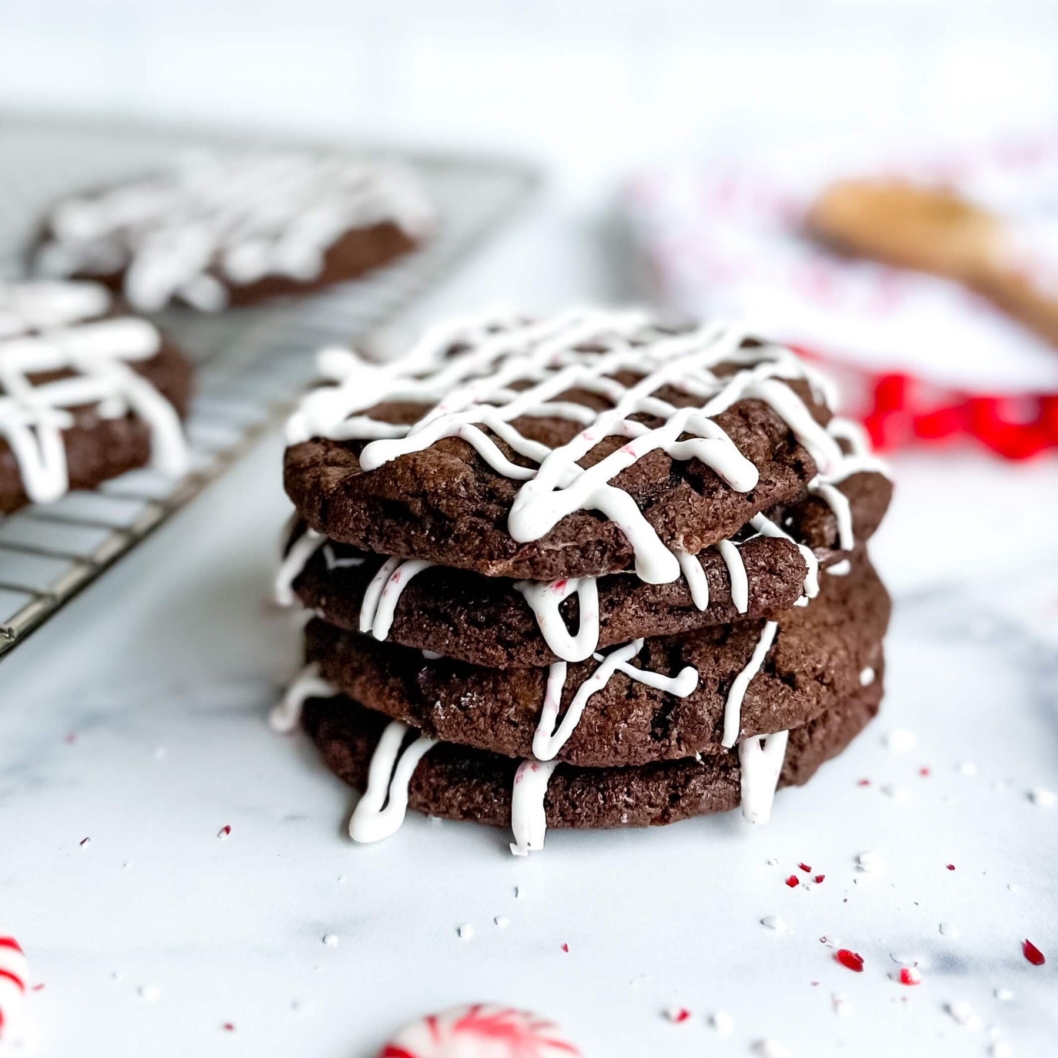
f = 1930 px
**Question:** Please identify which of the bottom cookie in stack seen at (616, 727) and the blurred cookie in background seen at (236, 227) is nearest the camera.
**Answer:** That's the bottom cookie in stack.

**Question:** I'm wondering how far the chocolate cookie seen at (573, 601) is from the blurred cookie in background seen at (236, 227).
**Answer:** It comes to 21.5 centimeters.

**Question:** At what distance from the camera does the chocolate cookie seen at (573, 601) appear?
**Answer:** That's 26.1 centimeters.

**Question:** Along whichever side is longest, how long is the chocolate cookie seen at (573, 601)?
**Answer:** 8.1 centimeters.

